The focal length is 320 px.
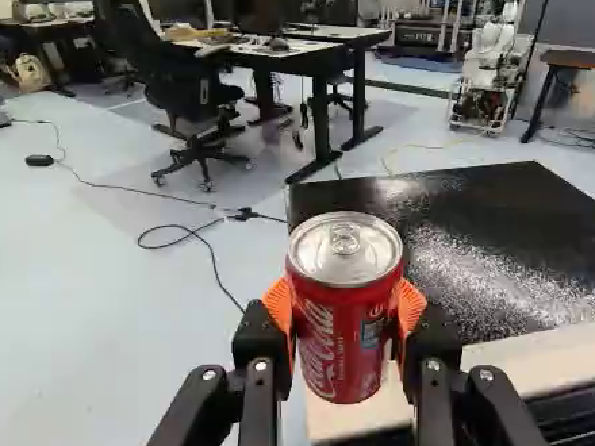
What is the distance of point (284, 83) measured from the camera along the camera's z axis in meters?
4.33

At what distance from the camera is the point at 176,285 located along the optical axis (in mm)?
1504

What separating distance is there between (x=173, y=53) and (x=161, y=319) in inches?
53.55

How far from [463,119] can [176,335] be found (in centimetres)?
275.7

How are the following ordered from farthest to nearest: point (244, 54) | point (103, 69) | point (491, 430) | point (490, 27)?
point (103, 69) > point (490, 27) > point (244, 54) > point (491, 430)

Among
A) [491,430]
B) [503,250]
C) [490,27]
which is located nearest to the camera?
[491,430]

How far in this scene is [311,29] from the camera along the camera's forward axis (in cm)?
239.7

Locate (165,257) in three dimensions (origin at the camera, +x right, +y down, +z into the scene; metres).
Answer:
(-0.630, 0.171, 1.679)

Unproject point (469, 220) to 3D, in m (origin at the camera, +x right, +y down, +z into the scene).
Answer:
(0.243, -0.003, 0.429)

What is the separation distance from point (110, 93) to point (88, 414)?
4296mm

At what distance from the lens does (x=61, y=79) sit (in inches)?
184.43

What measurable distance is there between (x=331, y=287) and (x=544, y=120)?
144.56 inches

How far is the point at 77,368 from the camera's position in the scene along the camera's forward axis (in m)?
1.21

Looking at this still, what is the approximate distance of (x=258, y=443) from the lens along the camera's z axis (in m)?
0.10

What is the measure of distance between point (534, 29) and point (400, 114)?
131.4 centimetres

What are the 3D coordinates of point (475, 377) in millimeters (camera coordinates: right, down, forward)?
(68, 59, 113)

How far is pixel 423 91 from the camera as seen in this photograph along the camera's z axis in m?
3.69

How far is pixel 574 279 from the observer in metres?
0.33

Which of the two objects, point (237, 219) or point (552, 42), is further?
point (552, 42)

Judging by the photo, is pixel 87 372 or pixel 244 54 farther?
pixel 244 54

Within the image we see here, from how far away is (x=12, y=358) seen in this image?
4.181ft

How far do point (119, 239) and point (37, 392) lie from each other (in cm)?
83.1

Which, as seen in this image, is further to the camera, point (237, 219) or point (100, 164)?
point (100, 164)
